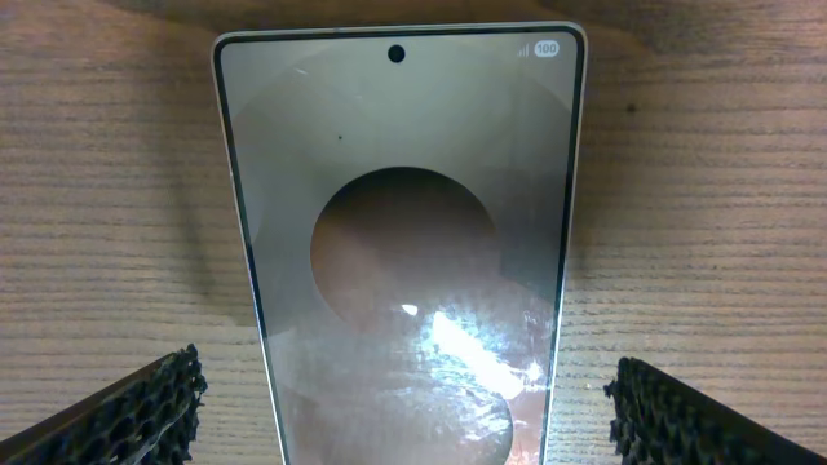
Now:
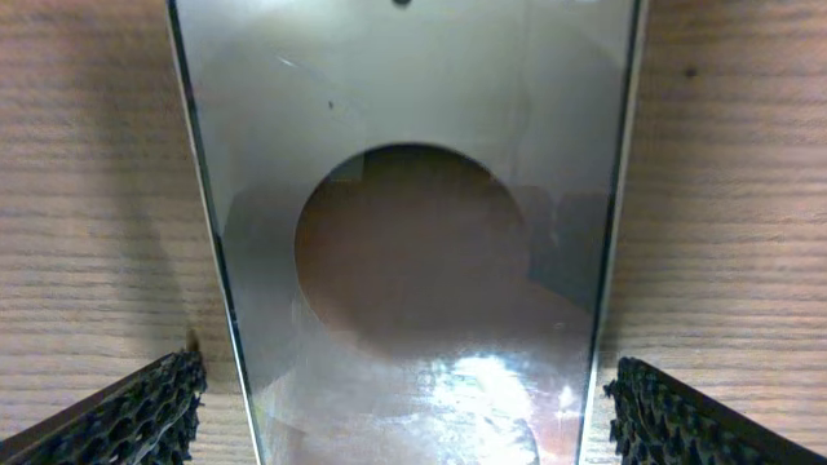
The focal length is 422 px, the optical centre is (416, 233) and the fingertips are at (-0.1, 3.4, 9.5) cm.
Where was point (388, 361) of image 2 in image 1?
[387, 343]
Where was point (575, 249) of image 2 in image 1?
[537, 254]
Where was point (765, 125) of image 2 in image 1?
[695, 150]
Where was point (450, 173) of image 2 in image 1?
[437, 190]
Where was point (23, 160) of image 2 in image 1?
[90, 179]
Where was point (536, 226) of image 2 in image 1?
[506, 235]
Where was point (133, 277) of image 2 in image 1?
[176, 274]
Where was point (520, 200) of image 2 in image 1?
[492, 214]
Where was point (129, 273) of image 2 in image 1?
[173, 270]
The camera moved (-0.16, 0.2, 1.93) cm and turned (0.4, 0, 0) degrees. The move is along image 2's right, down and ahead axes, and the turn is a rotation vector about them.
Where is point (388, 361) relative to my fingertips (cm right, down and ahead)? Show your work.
Same point in image 1: (387, 343)
Lens distortion: small
Corrected for the turn = (387, 343) rotated by (-0.4, 0, 0) degrees = (387, 346)
Shift in y = 346 − 361 = -15 px
Pixels from centre = 346 − 233 = 113 px
Depth = (focal length × move down − pixels from centre × move ahead) ÷ shift = (422 × 0.2 − 113 × 1.93) ÷ (-15) = (84.4 − 218.09) ÷ (-15) = -133.69 ÷ (-15) = 8.9 cm
Right of the camera = (x − centre x) × depth ÷ focal length = (388 − 416) × 8.9 ÷ 422 = -0.6 cm
Down from the camera = (y − centre y) × depth ÷ focal length = (361 − 233) × 8.9 ÷ 422 = 2.7 cm
Offset = (right, down, depth) − fingertips = (-0.6, 2.7, 8.9) − (-0.1, 3.4, 9.5) = (-0.5, -0.7, -0.6) cm
Would closing now pinch that exact spot? yes
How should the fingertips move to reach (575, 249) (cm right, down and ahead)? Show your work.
Same point in image 1: (537, 254)
Lens distortion: small
Corrected for the turn = (537, 254) rotated by (-0.4, 0, 0) degrees = (537, 257)
Shift in x = 537 − 575 = -38 px
Pixels from centre = 537 − 416 = 121 px
Depth = (focal length × move right − pixels from centre × move ahead) ÷ shift = (422 × (-0.16) − 121 × 1.93) ÷ (-38) = (-67.52 − 233.53) ÷ (-38) = -301.05 ÷ (-38) = 7.9 cm
Right of the camera = (x − centre x) × depth ÷ focal length = (575 − 416) × 7.9 ÷ 422 = 3.0 cm
Down from the camera = (y − centre y) × depth ÷ focal length = (249 − 233) × 7.9 ÷ 422 = 0.3 cm
Offset = (right, down, depth) − fingertips = (3.0, 0.3, 7.9) − (-0.1, 3.4, 9.5) = (3.1, -3.1, -1.6) cm
Would closing now pinch that exact spot? no
